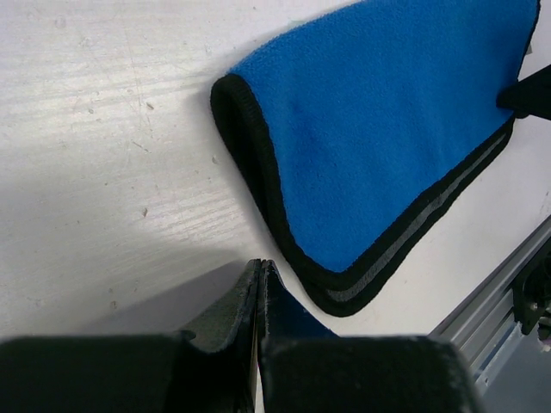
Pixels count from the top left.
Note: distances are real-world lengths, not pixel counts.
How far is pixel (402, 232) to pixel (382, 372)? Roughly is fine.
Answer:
20 centimeters
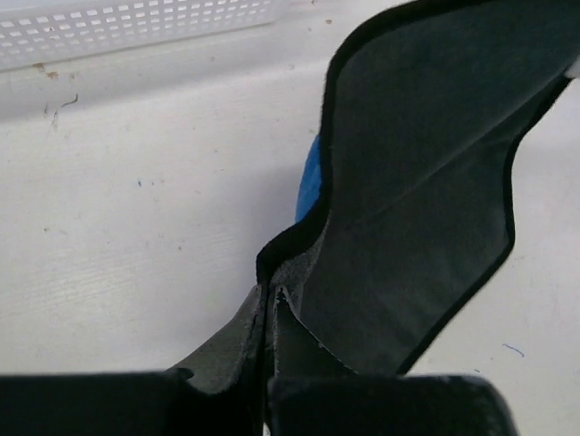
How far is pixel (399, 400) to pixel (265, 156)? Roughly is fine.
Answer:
33 centimeters
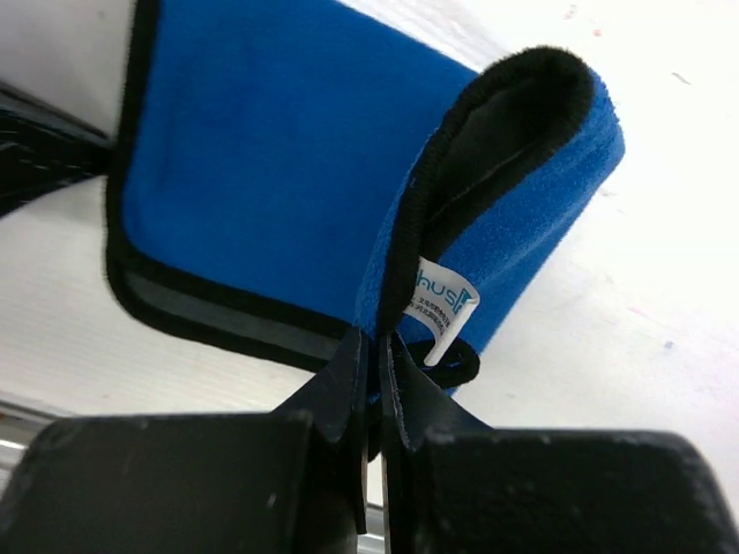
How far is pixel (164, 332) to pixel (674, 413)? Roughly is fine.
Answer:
30 centimeters
